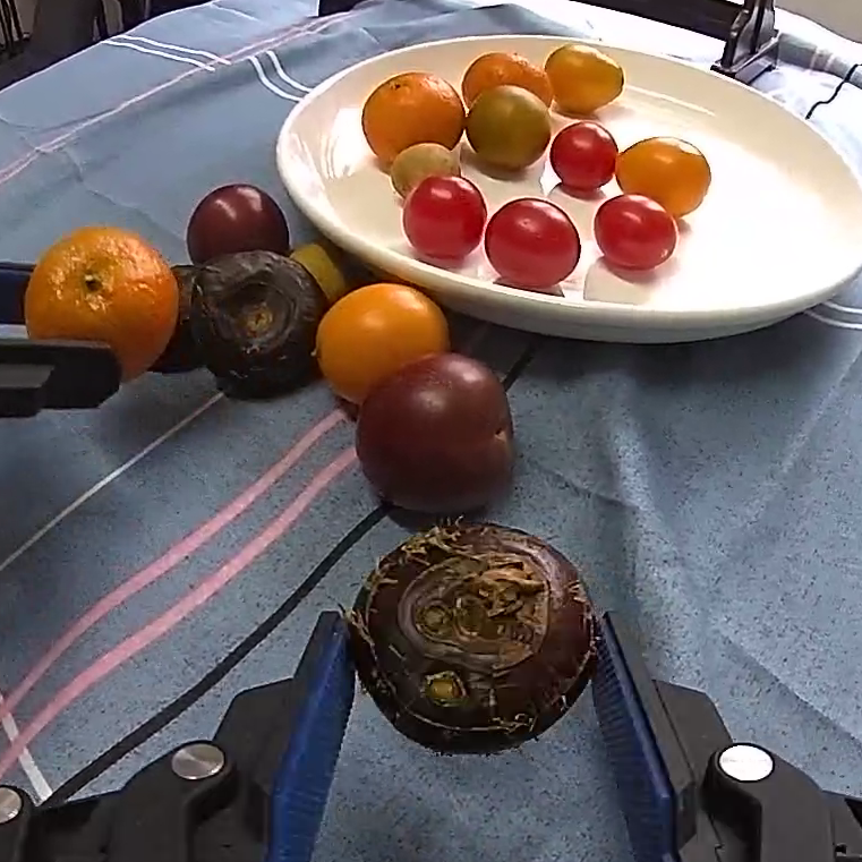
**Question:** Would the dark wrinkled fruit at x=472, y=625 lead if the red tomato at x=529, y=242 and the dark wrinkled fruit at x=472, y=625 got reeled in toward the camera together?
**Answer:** yes

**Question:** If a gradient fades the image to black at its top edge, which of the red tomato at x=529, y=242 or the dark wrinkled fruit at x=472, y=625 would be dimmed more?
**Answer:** the red tomato

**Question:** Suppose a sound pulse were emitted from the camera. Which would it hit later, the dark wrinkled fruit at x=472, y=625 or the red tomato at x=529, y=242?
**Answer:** the red tomato

